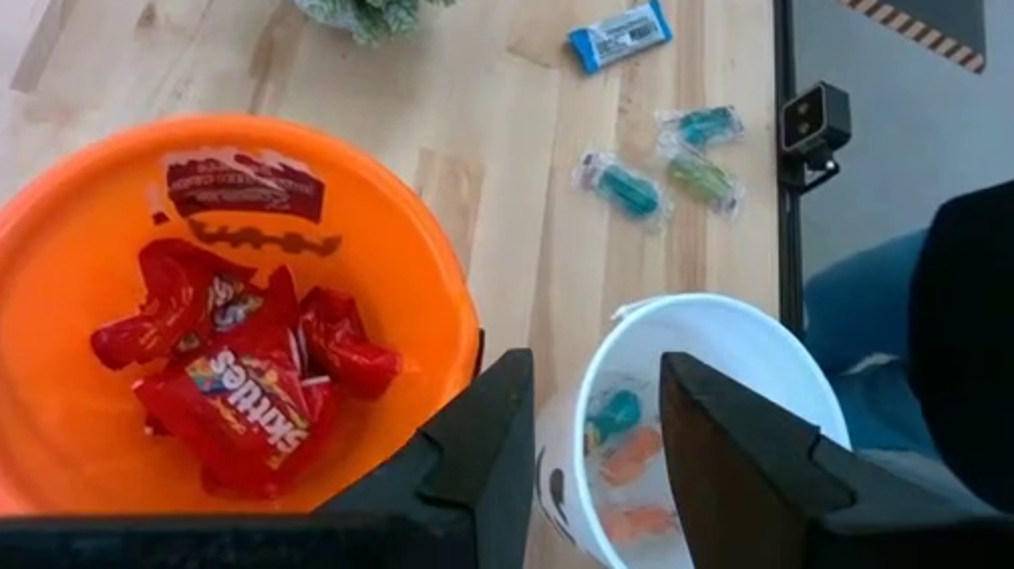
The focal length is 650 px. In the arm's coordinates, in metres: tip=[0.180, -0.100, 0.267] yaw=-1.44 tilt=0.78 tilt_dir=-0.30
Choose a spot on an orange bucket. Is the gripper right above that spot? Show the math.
Orange bucket: at (55, 453)
Spot straight below the gripper: (370, 462)
Error right in the picture ≈ -0.121 m
Error up in the picture ≈ -0.004 m
Picture right, in the arm's axes = (cos(yaw), sin(yaw)) = (cos(-1.44), sin(-1.44)) = (0.130, -0.991)
Picture up, in the arm's axes = (-sin(yaw), cos(yaw)) = (0.991, 0.130)
Move = error right * picture right + error up * picture up = -0.121 * (0.130, -0.991) + (-0.004) * (0.991, 0.130) = (-0.020, 0.119) m
New position = tip + move = (0.180, -0.100) + (-0.020, 0.119) = (0.160, 0.019) m
Distance to move = sqrt((-0.020)^2 + 0.119^2) = 0.121 m
Lined up (within 0.02 m)? 0.121 >= 0.02, so no
